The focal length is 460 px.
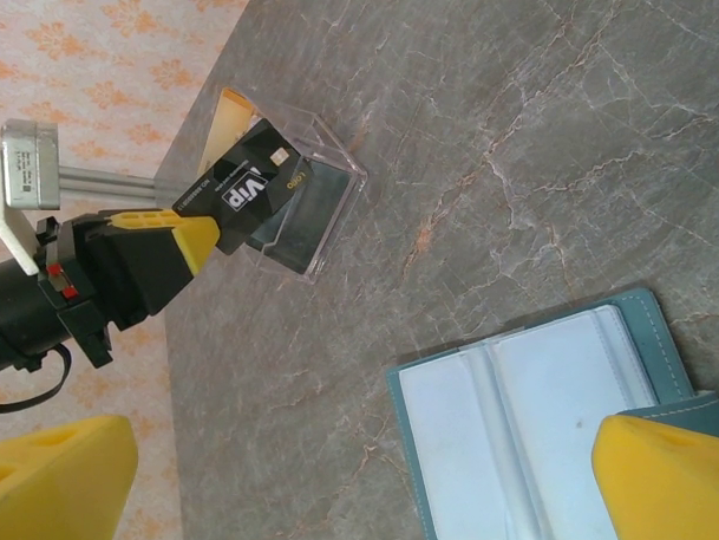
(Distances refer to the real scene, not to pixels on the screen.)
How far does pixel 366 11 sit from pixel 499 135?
0.162 meters

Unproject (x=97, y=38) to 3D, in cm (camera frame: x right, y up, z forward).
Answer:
(-29.5, 26.1, 51.3)

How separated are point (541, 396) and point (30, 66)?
645 millimetres

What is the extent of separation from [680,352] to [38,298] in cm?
30.8

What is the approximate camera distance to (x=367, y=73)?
325mm

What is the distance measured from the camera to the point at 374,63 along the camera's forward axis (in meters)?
0.319

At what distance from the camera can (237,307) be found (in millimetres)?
492

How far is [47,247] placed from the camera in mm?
256

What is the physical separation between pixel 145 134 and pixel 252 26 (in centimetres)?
29.9

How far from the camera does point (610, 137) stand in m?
0.194

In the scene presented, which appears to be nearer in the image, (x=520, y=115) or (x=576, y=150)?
(x=576, y=150)

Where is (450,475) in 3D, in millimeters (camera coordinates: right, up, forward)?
(49, -110, 248)

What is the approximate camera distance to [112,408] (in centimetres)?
68.4

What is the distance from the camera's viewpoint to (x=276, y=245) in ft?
1.137

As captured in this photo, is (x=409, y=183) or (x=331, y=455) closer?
(x=409, y=183)

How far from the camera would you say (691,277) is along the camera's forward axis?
0.171 meters

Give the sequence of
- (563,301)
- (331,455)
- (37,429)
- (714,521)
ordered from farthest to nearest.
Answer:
1. (37,429)
2. (331,455)
3. (563,301)
4. (714,521)
